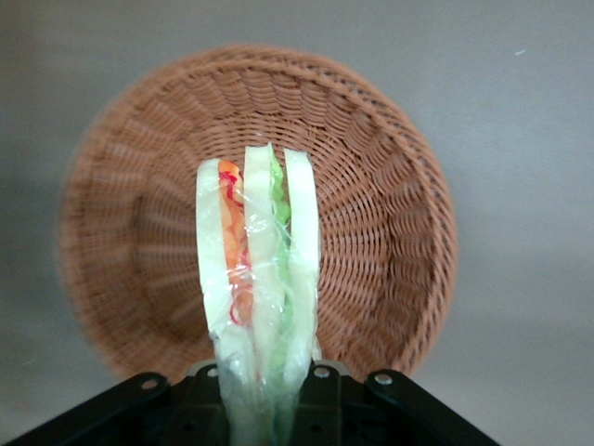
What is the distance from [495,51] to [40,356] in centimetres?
48.2

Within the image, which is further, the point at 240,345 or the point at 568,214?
the point at 568,214

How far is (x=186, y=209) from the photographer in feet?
0.982

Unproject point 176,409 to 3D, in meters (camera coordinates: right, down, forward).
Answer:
(-0.032, 0.047, 0.093)

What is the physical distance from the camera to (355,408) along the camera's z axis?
4.17 inches

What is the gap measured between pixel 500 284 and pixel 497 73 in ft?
0.563

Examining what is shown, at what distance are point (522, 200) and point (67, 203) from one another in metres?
0.355

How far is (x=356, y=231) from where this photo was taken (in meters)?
0.288

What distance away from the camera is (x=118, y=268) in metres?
0.302

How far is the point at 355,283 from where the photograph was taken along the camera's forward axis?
0.297 meters

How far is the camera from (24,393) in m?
0.352

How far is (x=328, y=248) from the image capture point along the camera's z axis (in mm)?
291

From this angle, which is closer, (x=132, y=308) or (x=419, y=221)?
(x=419, y=221)

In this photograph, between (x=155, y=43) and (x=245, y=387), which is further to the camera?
(x=155, y=43)

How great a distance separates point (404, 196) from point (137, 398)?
0.704ft

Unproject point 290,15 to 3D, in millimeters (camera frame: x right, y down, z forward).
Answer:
(-7, -167, 281)

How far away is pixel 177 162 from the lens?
296 mm

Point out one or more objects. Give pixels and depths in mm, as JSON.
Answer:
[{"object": "basket", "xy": [371, 232], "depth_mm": 289}, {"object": "sandwich", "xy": [259, 279], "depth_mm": 117}]
